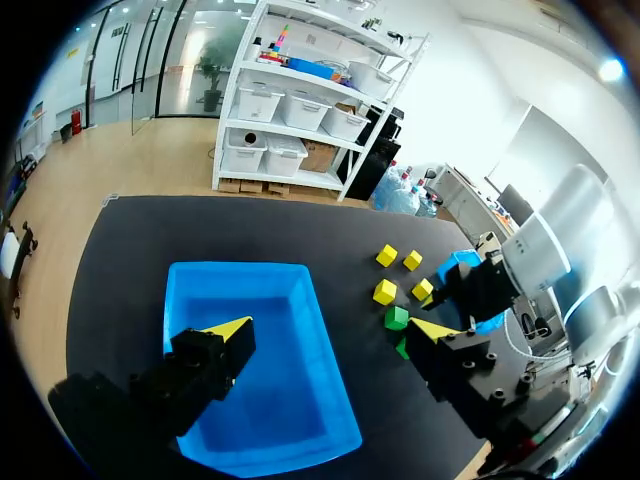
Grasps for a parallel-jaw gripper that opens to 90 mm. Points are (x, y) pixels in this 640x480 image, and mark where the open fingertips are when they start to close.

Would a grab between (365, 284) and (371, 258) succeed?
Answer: No

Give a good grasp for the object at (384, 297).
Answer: [[369, 292], [392, 303]]

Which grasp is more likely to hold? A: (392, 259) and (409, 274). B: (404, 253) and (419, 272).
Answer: B

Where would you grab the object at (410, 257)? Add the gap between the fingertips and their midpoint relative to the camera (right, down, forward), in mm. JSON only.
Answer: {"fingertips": [[402, 255], [418, 269]], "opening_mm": 51, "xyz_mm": [189, 43, 469]}

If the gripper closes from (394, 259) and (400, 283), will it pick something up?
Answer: No

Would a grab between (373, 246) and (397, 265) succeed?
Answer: Yes

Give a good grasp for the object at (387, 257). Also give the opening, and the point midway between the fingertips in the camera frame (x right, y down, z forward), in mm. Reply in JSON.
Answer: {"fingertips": [[374, 250], [393, 265]], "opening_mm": 52, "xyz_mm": [116, 30, 439]}

